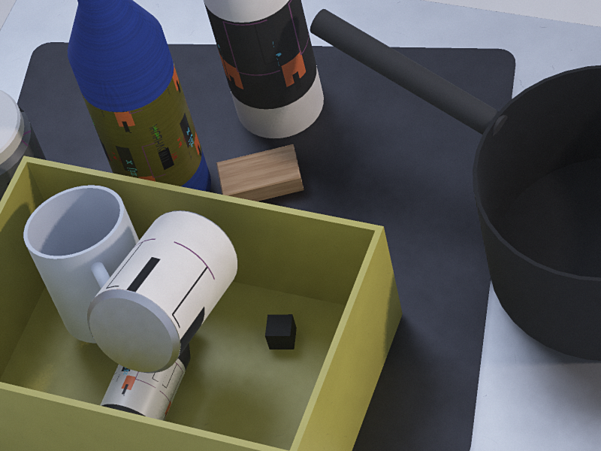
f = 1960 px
Query: Need to know the nearer one: the block near (261,174) or the can near (162,292).
Result: Of the can near (162,292) and the block near (261,174), the one nearer the lens is the can.
Query: Need to know the nearer one: point (193,10) or point (134,119).
Result: Of point (134,119) and point (193,10), the one nearer the lens is point (134,119).
Query: How much distance separates the camera from the cube near (280,331) in m?
Result: The distance between the camera and the cube near (280,331) comes out to 1.53 m.
Query: Any idea how far the mug near (73,233) is from point (193,10) in m?
Result: A string stretched from the mug near (73,233) to point (193,10) would measure 0.31 m.
Query: Please tell me the depth of the mug near (73,233) as seen from the camera. (in m)
Result: The camera depth at the mug near (73,233) is 1.54 m.
Query: Depth of point (338,185) from the viewer in m?
Result: From the viewpoint of this photo, point (338,185) is 1.63 m away.
Query: I wonder if point (258,122) is further away from the camera than point (92,422).
Result: Yes
